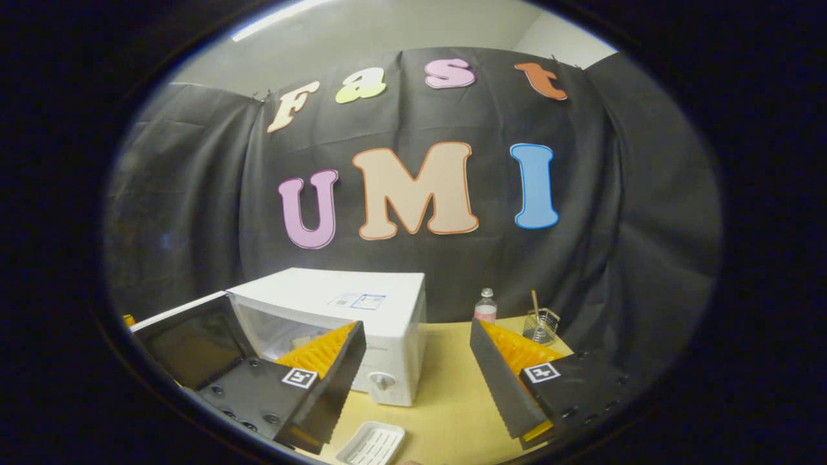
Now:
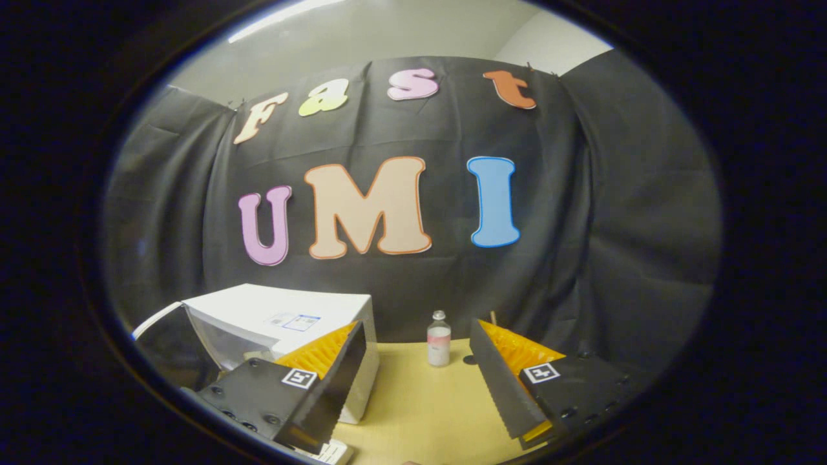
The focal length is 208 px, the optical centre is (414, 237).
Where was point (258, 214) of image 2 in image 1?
[301, 198]
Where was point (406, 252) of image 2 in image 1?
[455, 232]
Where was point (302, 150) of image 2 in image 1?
[345, 136]
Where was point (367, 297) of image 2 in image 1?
[422, 275]
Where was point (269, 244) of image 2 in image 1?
[313, 228]
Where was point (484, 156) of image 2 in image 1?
[525, 143]
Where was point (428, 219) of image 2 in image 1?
[475, 201]
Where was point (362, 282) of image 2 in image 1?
[413, 261]
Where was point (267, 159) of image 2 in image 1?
[308, 144]
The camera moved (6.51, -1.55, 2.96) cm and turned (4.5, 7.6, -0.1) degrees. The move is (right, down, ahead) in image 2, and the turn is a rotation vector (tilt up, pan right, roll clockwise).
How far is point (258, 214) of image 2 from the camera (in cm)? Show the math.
In image 1: (301, 198)
Lens distortion: too large to triangulate
Depth by eye ≈ 59.1 cm
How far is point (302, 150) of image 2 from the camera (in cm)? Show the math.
In image 1: (345, 136)
Lens distortion: too large to triangulate
Depth by eye ≈ 58.1 cm
